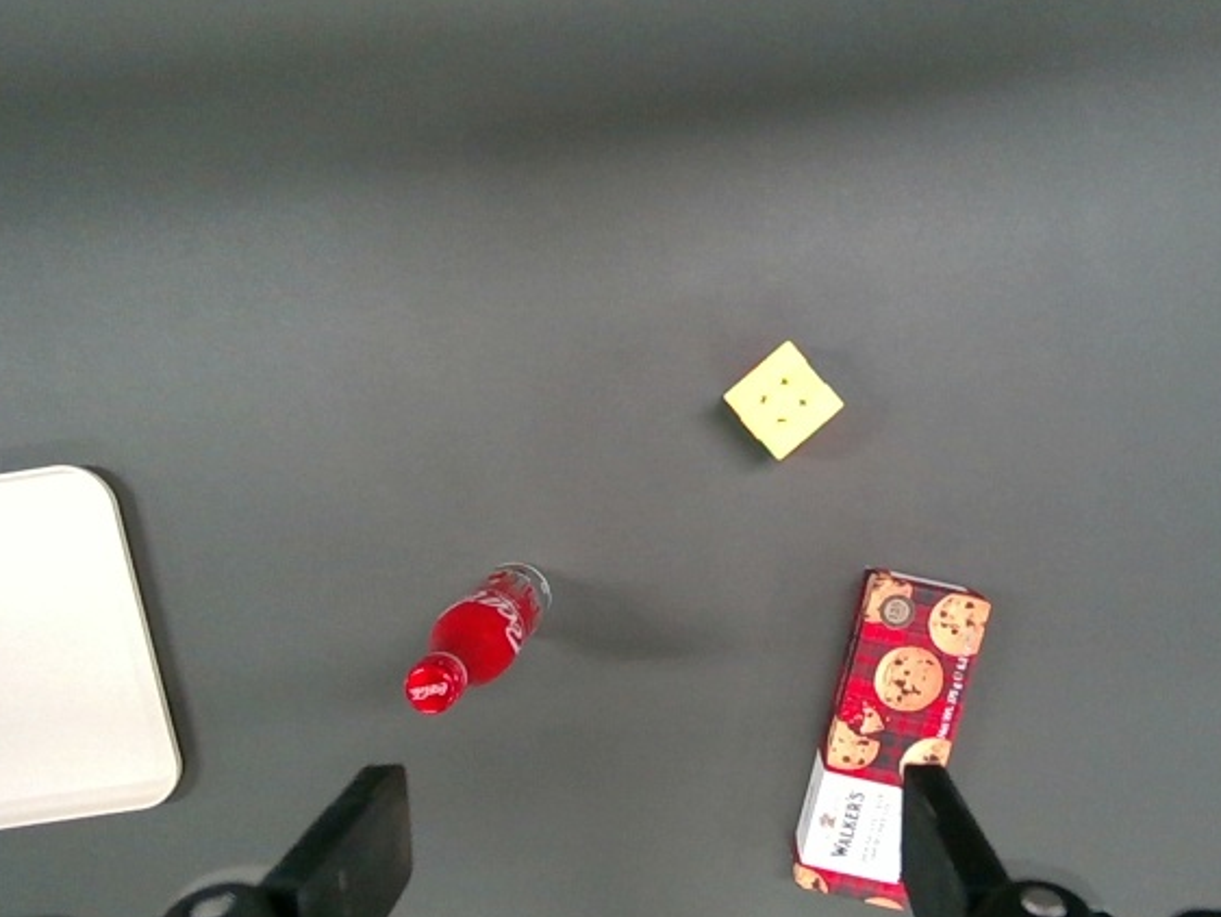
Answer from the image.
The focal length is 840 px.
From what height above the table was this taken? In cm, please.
It's 60.5 cm up.
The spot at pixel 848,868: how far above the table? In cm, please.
Its height is 4.1 cm.
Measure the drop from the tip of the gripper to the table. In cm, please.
The drop is 45.9 cm.
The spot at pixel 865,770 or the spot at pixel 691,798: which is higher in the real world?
The spot at pixel 865,770 is higher.
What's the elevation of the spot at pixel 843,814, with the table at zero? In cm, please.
Its height is 4.1 cm.
